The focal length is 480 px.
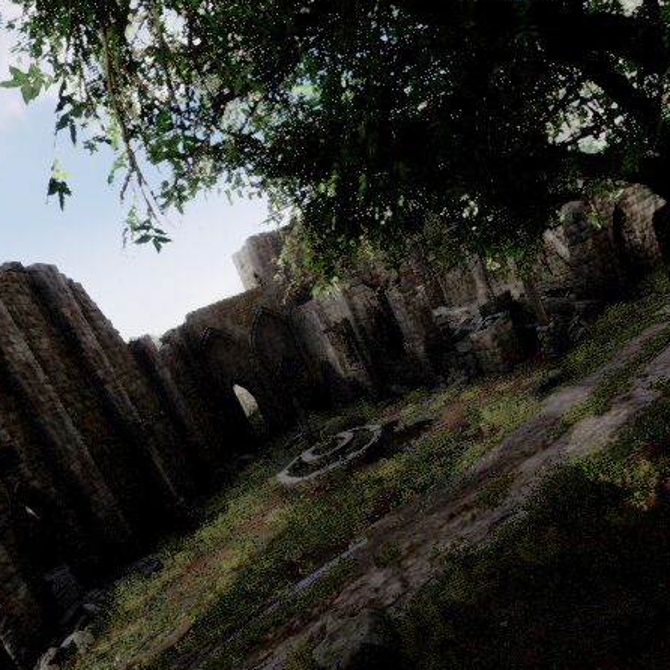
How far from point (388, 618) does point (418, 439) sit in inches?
342

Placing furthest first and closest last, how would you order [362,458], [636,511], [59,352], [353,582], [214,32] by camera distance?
[59,352]
[362,458]
[353,582]
[636,511]
[214,32]

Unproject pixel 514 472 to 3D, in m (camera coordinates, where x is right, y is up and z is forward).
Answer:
(4.21, -3.20, 10.61)

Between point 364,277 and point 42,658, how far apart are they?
2126 centimetres

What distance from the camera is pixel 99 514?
18.2m

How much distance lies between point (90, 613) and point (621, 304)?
22.6m

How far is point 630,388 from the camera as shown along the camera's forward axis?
11751 millimetres

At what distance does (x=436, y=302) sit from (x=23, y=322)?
99.4ft

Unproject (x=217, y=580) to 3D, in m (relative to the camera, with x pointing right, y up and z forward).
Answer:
(-3.10, -6.63, 13.05)

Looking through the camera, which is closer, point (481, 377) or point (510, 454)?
point (510, 454)

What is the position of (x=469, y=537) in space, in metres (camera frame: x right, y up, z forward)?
(2.69, -4.01, 9.07)

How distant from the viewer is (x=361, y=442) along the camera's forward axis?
17.7 m

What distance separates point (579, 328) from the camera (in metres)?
19.1

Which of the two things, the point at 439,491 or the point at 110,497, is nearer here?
the point at 439,491

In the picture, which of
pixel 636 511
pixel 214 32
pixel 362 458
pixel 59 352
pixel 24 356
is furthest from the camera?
pixel 59 352

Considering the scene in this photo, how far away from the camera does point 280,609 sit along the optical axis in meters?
9.90

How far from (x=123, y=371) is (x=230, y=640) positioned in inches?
702

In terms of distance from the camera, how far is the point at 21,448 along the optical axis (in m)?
17.1

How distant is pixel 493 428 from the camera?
13724 mm

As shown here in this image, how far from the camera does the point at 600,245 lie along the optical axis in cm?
2170

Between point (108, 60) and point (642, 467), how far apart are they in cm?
1000

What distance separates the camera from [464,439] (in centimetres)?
1399
